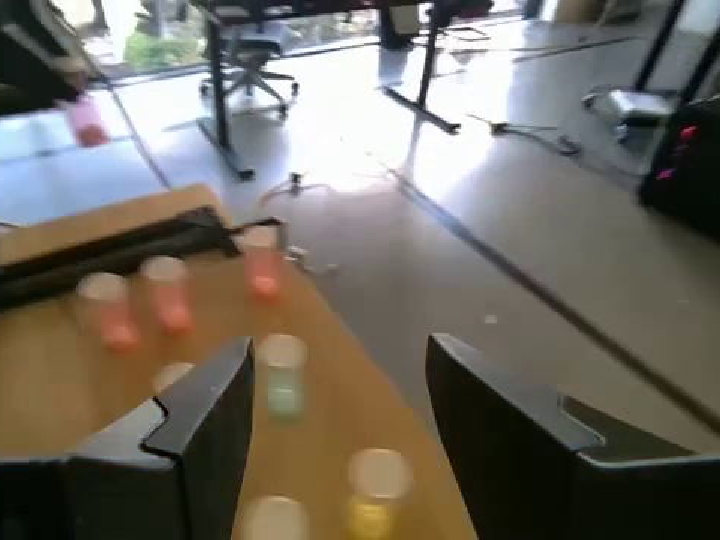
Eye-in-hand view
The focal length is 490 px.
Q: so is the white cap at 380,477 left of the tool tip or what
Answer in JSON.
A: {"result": false}
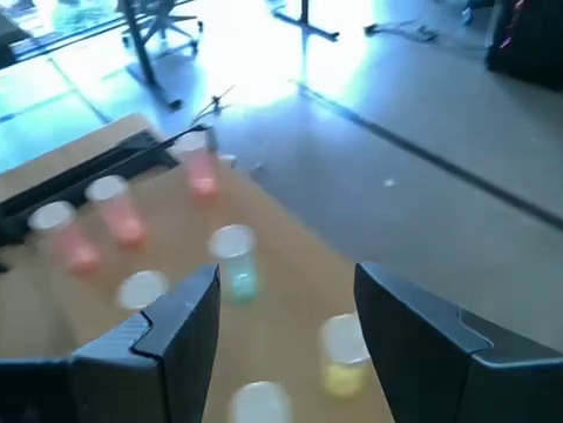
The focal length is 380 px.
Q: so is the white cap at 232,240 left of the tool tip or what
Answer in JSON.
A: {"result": true}
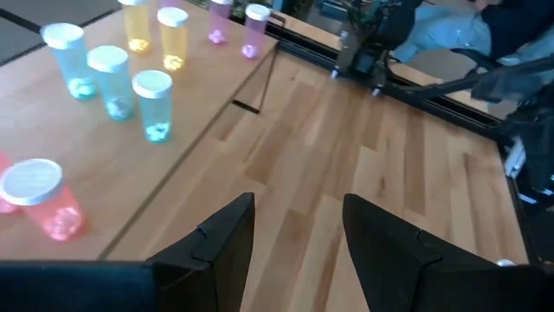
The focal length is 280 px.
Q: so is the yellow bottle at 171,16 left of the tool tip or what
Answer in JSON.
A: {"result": true}
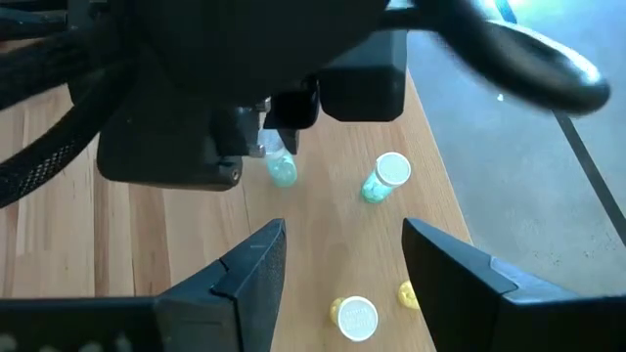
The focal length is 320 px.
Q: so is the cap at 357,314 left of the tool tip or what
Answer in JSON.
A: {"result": false}
